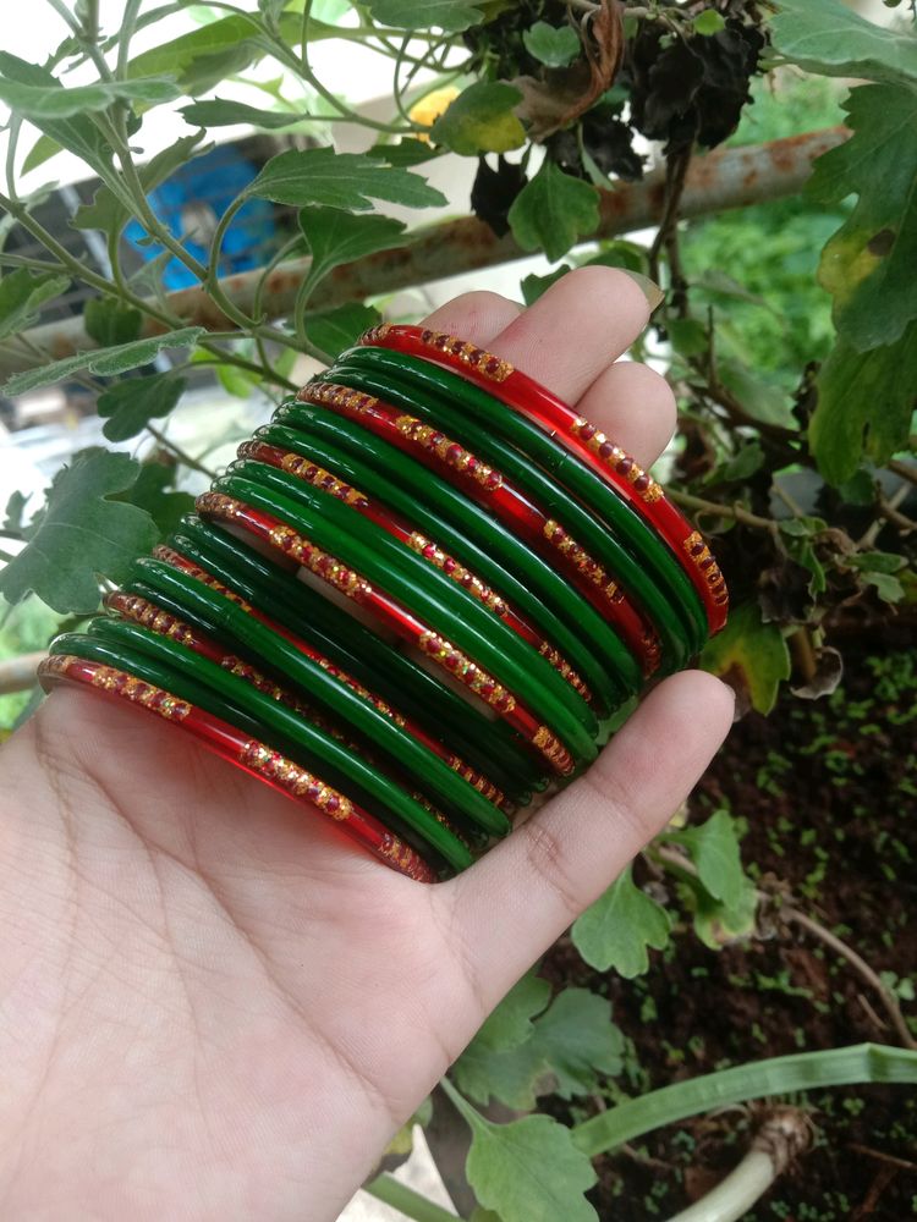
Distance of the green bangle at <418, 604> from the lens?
196 mm

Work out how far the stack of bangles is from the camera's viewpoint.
196 mm

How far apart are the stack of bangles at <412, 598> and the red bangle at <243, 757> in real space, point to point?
32 mm

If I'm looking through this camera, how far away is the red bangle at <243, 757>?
190 mm

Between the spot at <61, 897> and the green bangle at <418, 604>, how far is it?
67 mm

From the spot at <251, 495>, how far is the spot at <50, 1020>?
78 mm

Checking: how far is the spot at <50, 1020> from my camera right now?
196 mm

